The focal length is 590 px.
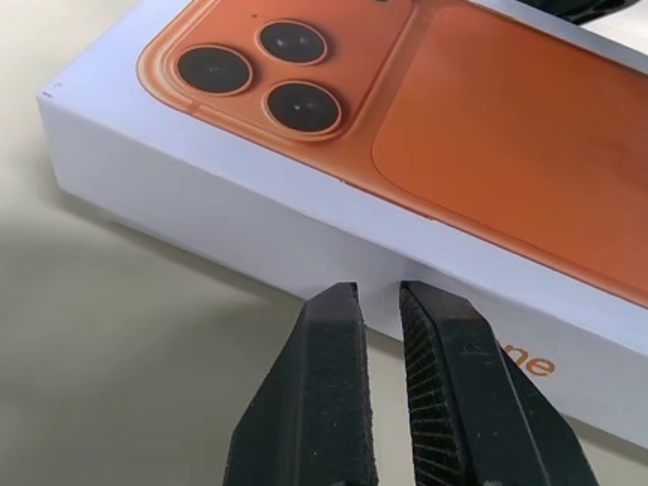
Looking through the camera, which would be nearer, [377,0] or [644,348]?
[644,348]

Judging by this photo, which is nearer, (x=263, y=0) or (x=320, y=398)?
(x=320, y=398)

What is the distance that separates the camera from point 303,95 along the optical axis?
113mm

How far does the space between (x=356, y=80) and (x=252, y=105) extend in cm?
2.3

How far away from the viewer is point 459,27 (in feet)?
0.454

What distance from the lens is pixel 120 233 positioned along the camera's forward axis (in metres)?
0.137

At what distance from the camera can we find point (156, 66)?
0.361ft

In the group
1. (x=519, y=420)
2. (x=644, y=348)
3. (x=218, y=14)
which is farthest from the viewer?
(x=218, y=14)

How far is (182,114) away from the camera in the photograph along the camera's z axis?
10.4cm

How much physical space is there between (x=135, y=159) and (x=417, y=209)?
50mm

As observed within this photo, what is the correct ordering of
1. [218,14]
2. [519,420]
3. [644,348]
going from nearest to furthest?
1. [519,420]
2. [644,348]
3. [218,14]

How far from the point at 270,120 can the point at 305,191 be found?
0.055ft

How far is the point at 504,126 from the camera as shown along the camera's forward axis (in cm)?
11.9

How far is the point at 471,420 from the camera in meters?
0.062

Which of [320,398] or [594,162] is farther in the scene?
[594,162]

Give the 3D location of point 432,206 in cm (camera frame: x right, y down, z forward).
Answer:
(1.9, -0.6, 10.1)

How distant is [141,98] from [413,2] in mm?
72

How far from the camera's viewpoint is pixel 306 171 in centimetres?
10.1

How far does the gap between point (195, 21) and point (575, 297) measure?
8.9 cm

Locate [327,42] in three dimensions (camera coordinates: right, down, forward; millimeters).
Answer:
(1, -42, 124)

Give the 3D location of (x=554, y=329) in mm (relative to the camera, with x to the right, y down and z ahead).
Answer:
(37, 14, 95)

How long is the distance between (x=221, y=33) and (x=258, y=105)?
0.071ft

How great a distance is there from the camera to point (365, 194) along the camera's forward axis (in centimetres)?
10.0
